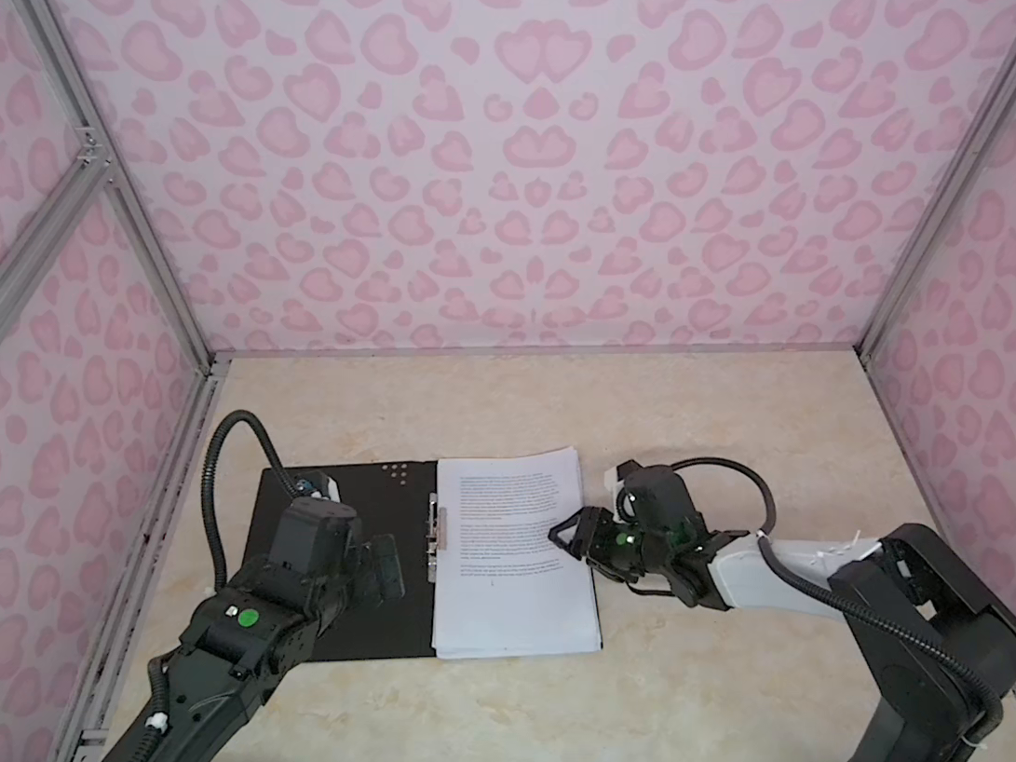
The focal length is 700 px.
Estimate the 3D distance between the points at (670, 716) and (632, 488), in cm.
29.9
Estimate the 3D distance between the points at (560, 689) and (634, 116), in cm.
76.0
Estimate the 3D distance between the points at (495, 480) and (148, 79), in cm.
71.2
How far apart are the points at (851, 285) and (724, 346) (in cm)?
22.7
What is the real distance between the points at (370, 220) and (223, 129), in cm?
23.2
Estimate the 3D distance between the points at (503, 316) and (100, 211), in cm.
62.6
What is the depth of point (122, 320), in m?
1.046
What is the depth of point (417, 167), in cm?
100.7
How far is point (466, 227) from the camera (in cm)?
108.1
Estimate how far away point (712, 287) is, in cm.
117.3
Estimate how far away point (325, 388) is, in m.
1.202
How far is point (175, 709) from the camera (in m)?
0.485
